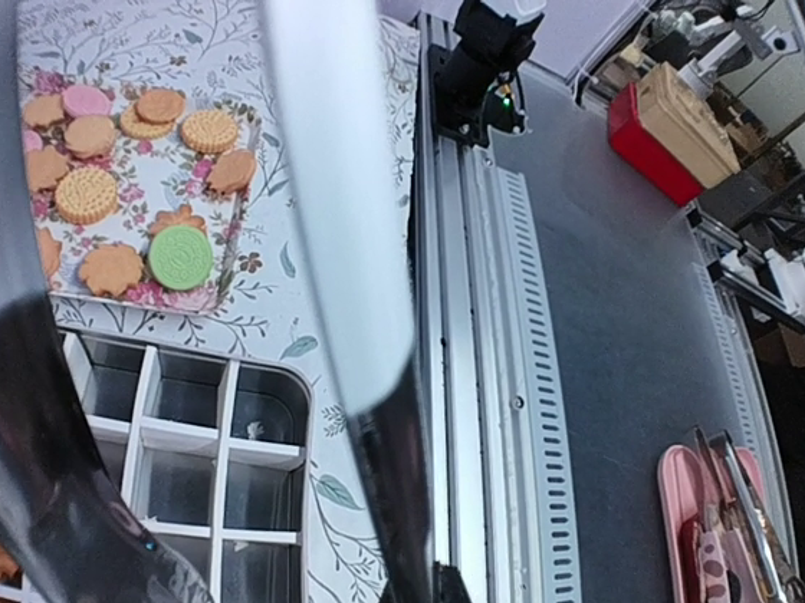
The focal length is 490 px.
- Viewing the camera frame through a mirror by mistake, on which side of the gripper would the orange cookie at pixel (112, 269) seem to be, right or left?
- Right
- With pixel x growing to the right, is the gripper's x-coordinate larger or smaller than the orange cookie's in the camera image?
- Larger
